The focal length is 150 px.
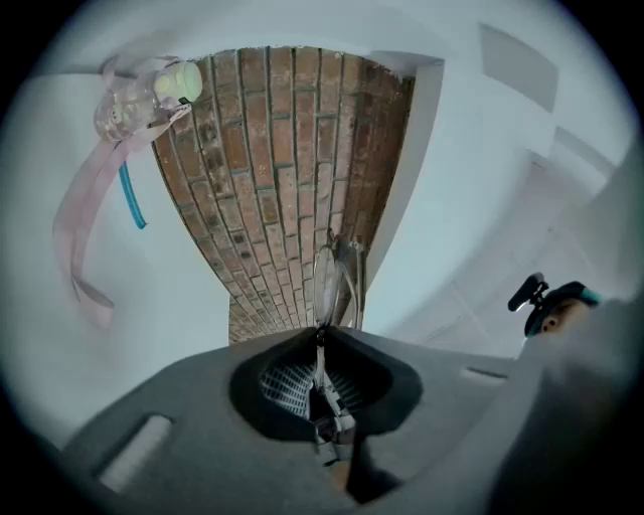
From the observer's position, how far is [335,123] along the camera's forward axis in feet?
1.07

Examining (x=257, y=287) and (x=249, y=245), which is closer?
(x=249, y=245)

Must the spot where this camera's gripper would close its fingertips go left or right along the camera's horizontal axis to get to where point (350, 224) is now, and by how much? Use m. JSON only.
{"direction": "right", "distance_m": 0.103}

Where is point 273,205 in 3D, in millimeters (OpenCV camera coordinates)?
(-155, -156, 439)

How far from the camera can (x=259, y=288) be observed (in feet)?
2.28

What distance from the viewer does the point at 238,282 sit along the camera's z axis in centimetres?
61.6

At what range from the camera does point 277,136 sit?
0.31m

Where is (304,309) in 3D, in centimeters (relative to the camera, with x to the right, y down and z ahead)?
(-13.7, 37.7, 103.8)

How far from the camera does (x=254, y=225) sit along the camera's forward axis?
46.1 centimetres

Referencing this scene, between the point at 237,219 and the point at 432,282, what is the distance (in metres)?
1.13

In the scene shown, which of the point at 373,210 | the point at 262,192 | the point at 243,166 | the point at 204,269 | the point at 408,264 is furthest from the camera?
the point at 408,264

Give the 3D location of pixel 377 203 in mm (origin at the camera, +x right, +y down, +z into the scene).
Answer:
(219, -215, 577)

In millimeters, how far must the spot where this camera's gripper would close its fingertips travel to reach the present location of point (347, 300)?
1142

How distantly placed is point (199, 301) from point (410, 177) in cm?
74.8

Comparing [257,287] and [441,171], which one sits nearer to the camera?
[441,171]

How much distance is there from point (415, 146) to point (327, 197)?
12.12 inches

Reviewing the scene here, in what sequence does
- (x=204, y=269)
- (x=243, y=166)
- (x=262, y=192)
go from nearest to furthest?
(x=243, y=166), (x=262, y=192), (x=204, y=269)

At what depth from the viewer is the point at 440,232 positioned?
56.3 cm

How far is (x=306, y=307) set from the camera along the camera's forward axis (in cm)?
102.2

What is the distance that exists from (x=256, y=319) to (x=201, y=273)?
0.60 meters

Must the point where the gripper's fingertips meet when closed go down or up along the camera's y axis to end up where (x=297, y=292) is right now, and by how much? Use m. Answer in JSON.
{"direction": "down", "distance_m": 0.150}

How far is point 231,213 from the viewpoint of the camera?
1.324 ft

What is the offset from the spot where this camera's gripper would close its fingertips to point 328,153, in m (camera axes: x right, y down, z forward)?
(0.006, -0.348, 0.273)

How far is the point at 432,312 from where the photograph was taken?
114.3cm

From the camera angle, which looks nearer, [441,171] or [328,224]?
[441,171]

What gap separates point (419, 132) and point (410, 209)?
22.8cm

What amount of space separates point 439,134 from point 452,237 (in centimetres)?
52.4
